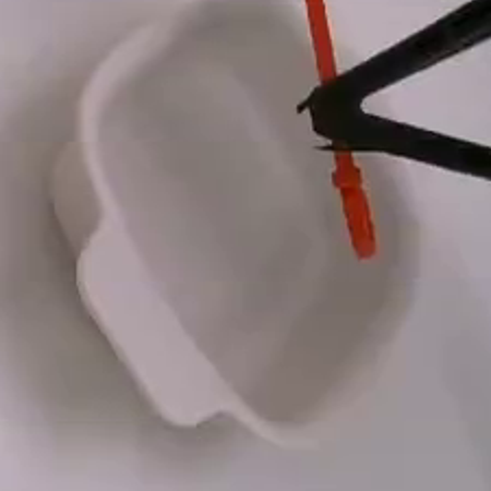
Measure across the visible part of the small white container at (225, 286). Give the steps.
True size ~ 14.4 cm
Edges: (126, 42), (335, 410)
Size in pixels = sqrt((335 - 126)**2 + (410 - 42)**2) = 423 px
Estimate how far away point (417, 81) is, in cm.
57.2
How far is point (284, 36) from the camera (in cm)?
37.4
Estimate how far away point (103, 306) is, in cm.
22.3
